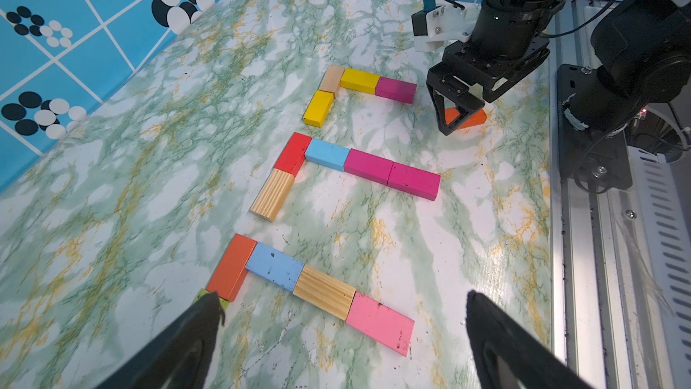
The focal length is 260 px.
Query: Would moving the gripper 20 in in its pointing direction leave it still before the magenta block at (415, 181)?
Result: No.
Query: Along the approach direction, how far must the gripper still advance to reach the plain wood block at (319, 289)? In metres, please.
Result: 0.118 m.
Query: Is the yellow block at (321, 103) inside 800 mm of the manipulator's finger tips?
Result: Yes.
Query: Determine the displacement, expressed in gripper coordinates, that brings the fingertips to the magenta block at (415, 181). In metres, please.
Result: 0.097 m to the right, 0.076 m down, 0.210 m forward.
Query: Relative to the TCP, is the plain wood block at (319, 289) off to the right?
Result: No.
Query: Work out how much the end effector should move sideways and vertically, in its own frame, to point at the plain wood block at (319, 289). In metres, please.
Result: 0.018 m to the left, 0.141 m down.
